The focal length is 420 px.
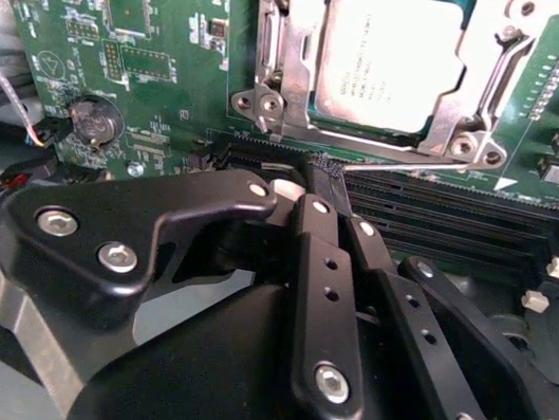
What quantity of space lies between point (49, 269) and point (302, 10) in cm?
10.2

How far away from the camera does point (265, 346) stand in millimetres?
74

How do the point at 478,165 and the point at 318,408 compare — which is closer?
the point at 318,408

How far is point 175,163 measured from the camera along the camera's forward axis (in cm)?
19.1

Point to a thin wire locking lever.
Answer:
(412,167)

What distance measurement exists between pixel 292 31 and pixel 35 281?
103 millimetres

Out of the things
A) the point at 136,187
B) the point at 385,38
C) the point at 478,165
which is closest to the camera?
the point at 136,187

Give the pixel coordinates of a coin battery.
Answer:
[93,122]

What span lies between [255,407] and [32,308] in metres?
0.040

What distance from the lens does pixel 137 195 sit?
9.0 cm

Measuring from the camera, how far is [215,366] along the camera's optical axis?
6.7cm

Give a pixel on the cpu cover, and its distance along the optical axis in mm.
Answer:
[296,62], 138 mm

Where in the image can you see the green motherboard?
(160,69)

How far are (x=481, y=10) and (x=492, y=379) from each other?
0.097 metres

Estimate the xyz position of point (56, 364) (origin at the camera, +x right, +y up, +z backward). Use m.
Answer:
(-0.034, -0.024, -0.065)

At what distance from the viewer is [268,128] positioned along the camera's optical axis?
6.33 inches

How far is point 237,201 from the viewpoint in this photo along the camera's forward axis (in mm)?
104

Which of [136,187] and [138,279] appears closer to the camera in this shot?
[138,279]

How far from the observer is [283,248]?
11.2cm

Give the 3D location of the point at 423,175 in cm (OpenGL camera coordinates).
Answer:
(5.6, 1.4, -16.1)

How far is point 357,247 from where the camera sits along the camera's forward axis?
115 millimetres
